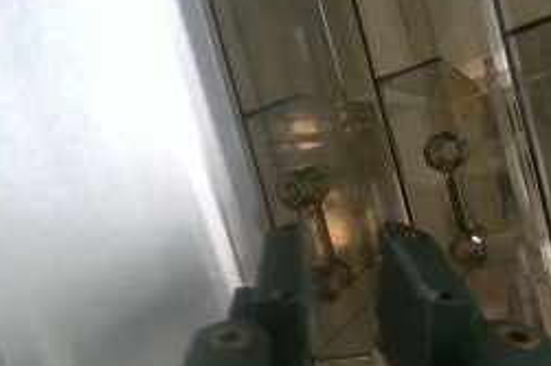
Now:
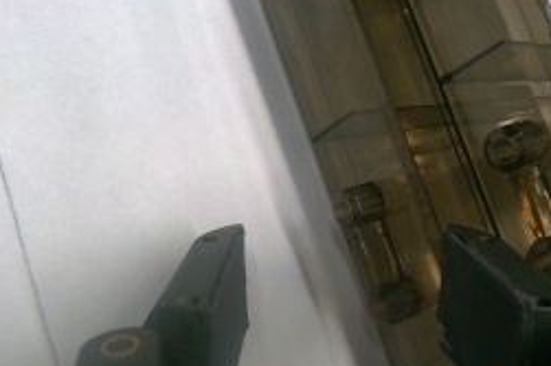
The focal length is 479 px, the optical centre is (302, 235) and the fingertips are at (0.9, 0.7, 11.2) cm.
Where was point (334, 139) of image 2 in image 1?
[270, 118]
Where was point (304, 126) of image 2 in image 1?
[232, 97]
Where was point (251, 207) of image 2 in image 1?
[189, 174]
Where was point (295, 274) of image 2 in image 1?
[226, 249]
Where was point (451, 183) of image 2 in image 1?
[374, 168]
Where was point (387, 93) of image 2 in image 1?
[334, 79]
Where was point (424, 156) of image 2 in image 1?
[354, 142]
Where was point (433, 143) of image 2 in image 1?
[362, 131]
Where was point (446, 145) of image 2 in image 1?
[374, 135]
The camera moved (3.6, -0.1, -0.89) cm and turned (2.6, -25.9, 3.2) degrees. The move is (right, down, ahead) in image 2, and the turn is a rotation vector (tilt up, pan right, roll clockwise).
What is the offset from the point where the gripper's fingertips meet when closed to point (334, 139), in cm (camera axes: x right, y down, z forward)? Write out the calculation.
Match in image 1: (270, 118)
Lens distortion: small
With the camera's turn undone = (270, 118) rotated by (-2.6, 25.9, -3.2) degrees = (489, 129)
Parallax in x = 489 - 334 = 155 px
Pixels from centre = 489 - 302 = 187 px
Depth = (focal length * move right - pixels from centre * move ahead) / parallax = (479 * 3.6 - 187 * (-0.89)) / 155 = (1724.4 - (-166.43)) / 155 = 1890.83 / 155 = 12.2 cm
Right of the camera = (x - centre x) * depth / focal length = (334 - 302) * 12.2 / 479 = 0.8 cm
Down from the camera = (y - centre y) * depth / focal length = (139 - 235) * 12.2 / 479 = -2.4 cm
Offset = (right, down, depth) - fingertips = (0.8, -2.4, 12.2) - (0.9, 0.7, 11.2) = (-0.1, -3.1, 1.0) cm
Between the fingers? no
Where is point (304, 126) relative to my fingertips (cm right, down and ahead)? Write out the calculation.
Match in image 1: (232, 97)
Lens distortion: small
With the camera's turn undone = (232, 97) rotated by (-2.6, 25.9, -3.2) degrees = (446, 114)
Parallax in x = 446 - 304 = 142 px
Pixels from centre = 446 - 302 = 144 px
Depth = (focal length * move right - pixels from centre * move ahead) / parallax = (479 * 3.6 - 144 * (-0.89)) / 142 = (1724.4 - (-128.16)) / 142 = 1852.56 / 142 = 13.0 cm
Right of the camera = (x - centre x) * depth / focal length = (304 - 302) * 13.0 / 479 = 0.1 cm
Down from the camera = (y - centre y) * depth / focal length = (126 - 235) * 13.0 / 479 = -3.0 cm
Offset = (right, down, depth) - fingertips = (0.1, -3.0, 13.0) - (0.9, 0.7, 11.2) = (-0.8, -3.7, 1.8) cm
Between the fingers? no
